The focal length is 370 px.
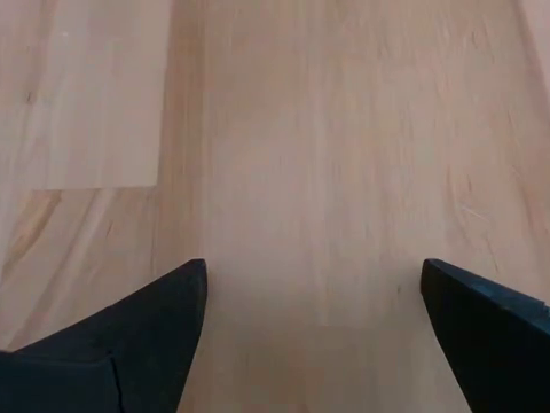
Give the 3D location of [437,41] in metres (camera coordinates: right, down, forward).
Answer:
(0.061, -0.062, 0.139)

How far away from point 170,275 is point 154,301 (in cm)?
1.5

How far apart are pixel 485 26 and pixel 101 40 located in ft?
0.484

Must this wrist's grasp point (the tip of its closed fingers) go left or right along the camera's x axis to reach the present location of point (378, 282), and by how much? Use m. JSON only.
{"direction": "right", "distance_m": 0.018}

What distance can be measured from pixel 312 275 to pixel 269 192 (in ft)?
0.099

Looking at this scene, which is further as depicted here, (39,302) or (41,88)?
(41,88)

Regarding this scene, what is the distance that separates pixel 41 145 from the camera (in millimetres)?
130

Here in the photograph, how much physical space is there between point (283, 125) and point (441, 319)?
0.078 m

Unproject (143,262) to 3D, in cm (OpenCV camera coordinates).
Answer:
(-4.0, 1.7, 11.6)

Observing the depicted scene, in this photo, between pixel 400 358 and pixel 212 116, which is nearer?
pixel 400 358

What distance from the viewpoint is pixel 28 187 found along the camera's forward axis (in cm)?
12.5

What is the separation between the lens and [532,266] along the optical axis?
111 mm

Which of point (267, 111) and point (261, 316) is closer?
point (261, 316)

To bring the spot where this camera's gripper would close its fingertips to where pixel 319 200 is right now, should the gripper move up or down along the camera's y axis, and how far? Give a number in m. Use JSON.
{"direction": "up", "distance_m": 0.021}

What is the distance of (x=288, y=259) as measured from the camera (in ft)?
0.376

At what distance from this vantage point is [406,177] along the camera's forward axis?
12.2cm

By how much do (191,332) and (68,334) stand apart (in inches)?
1.30

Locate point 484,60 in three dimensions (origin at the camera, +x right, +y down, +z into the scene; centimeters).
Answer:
(7.8, -5.4, 13.6)

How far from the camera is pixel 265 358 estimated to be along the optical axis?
0.106 meters

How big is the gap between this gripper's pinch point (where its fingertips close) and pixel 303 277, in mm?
7

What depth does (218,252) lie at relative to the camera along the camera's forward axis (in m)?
0.116

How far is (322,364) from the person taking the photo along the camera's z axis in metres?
0.105

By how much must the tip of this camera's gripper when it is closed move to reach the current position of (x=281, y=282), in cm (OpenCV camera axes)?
(-1.2, 0.4, 0.4)

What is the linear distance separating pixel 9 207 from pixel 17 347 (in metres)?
0.045

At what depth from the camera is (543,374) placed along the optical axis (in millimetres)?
62
